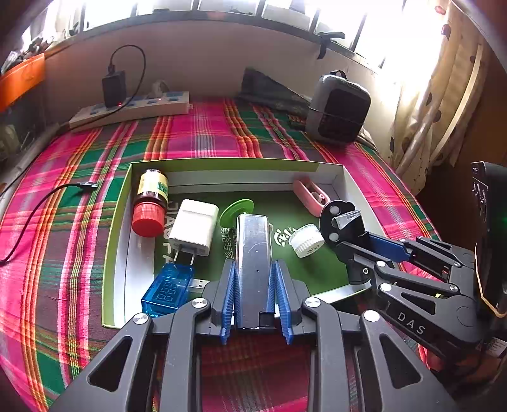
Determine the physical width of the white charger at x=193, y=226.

I'd estimate 33mm.

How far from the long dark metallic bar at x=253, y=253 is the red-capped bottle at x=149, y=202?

Looks like 93mm.

